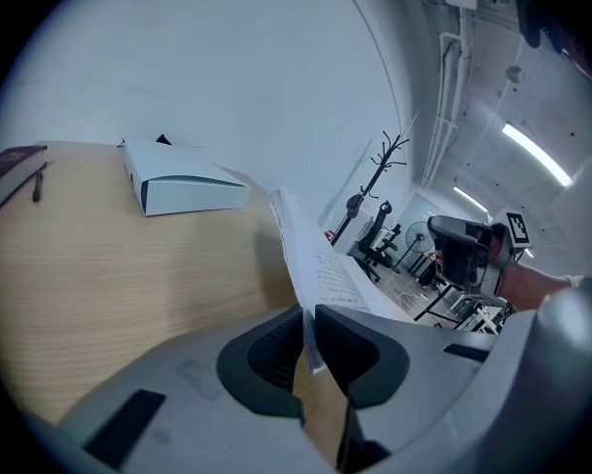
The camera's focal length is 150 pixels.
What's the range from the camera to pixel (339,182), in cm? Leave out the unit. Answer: 135
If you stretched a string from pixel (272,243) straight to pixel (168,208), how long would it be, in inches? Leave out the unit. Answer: 8
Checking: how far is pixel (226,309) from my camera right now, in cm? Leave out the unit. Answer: 14
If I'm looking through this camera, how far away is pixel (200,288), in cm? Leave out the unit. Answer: 15
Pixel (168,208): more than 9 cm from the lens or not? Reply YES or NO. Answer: YES
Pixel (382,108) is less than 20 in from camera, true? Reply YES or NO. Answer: NO
